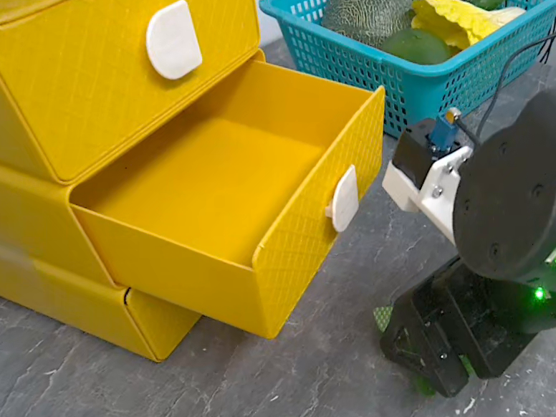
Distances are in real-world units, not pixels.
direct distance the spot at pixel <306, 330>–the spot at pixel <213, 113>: 19.2 centimetres.
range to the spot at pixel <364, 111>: 33.5 centimetres.
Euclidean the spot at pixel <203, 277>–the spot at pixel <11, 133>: 10.6 centimetres.
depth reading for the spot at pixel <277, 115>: 42.3 centimetres.
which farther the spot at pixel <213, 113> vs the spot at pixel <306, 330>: The spot at pixel <213, 113>.
